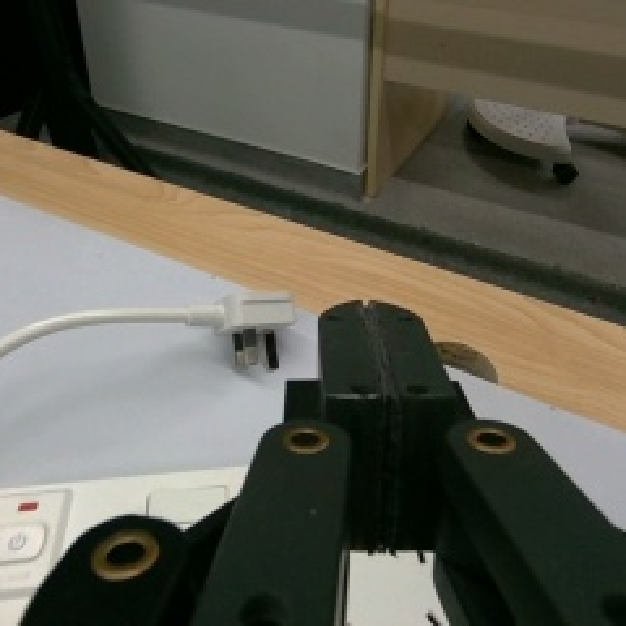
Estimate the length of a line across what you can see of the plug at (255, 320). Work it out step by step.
Physical size ≈ 3.4 cm
Edge pixels: (255, 293), (255, 361)
Apparent size = 361 - 293 = 68 px
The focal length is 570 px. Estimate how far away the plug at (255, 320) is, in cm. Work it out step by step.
Distance from the camera = focal length · physical size / apparent size = 570 · 3.4 / 68 = 28.5 cm
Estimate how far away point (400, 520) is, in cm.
8.1
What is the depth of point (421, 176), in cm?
167.8
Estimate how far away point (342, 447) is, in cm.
6.9
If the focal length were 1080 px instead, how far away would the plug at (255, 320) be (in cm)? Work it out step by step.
Distance from the camera = focal length · physical size / apparent size = 1080 · 3.4 / 68 = 54.0 cm
